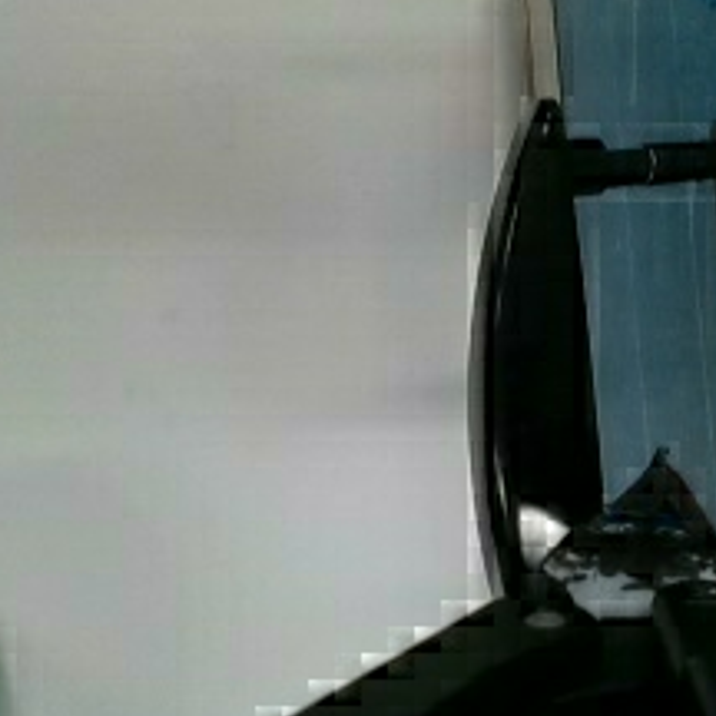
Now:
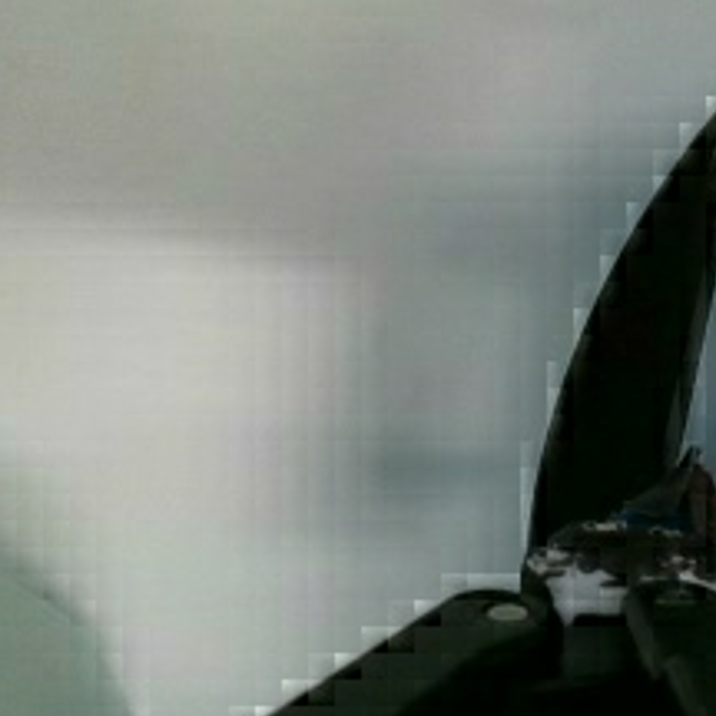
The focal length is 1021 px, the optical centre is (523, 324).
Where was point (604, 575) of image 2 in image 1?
on the gripper
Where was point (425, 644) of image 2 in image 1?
on the gripper
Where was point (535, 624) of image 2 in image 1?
on the gripper
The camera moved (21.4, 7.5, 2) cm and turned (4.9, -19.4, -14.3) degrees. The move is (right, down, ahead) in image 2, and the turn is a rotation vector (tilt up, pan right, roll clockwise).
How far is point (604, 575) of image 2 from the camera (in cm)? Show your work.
Match in image 1: it moves with the camera, so can't triangulate
Depth: about 12.2 cm
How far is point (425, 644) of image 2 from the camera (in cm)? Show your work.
Match in image 1: it moves with the camera, so can't triangulate
Depth: about 10.7 cm
